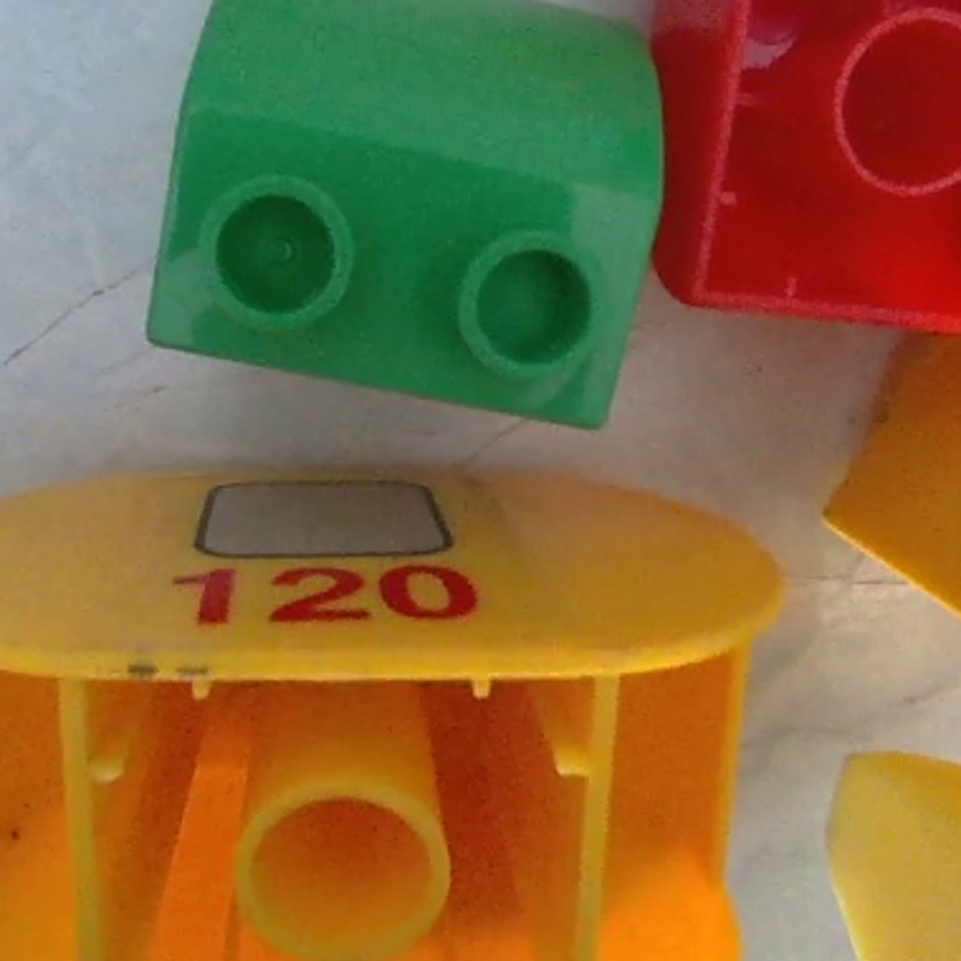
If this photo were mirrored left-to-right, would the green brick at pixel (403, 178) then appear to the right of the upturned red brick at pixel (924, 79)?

Yes.

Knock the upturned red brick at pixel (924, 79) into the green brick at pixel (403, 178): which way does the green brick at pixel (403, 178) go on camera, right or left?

Left.

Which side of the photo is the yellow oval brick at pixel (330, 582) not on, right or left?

Right.

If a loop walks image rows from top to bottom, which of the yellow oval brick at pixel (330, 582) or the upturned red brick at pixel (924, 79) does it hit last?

The yellow oval brick.

